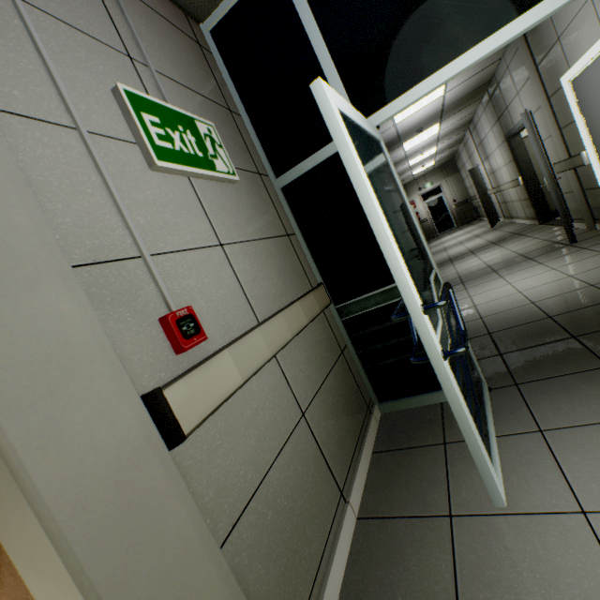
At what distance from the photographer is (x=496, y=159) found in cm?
823

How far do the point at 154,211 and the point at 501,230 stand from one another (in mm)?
10036

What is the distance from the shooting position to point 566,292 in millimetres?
3072

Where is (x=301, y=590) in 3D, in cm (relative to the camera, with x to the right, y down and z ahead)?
(1, 112, 116)

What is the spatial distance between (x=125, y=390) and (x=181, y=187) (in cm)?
96

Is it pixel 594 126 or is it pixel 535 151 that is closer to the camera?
pixel 594 126

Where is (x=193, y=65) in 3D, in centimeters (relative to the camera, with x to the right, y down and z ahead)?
(-69, -152, 194)

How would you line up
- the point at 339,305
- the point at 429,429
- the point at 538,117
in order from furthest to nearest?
1. the point at 538,117
2. the point at 339,305
3. the point at 429,429

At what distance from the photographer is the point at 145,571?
734 millimetres

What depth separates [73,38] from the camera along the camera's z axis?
1.18 meters

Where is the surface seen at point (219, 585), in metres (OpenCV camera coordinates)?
(-0.23, 0.83, 0.87)

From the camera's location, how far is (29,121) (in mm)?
919

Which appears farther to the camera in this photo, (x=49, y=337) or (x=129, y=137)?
(x=129, y=137)

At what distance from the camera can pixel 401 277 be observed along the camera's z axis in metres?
1.24

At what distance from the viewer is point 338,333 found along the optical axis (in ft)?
7.83

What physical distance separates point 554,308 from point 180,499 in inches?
135

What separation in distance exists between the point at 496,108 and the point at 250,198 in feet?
24.8

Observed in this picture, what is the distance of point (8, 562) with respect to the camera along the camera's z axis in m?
0.87

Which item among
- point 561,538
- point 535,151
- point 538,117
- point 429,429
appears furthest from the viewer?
point 538,117

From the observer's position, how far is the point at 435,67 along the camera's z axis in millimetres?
1789

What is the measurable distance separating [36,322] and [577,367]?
9.10 ft

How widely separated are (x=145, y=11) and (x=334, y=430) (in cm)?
263

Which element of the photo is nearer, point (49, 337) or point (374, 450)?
point (49, 337)
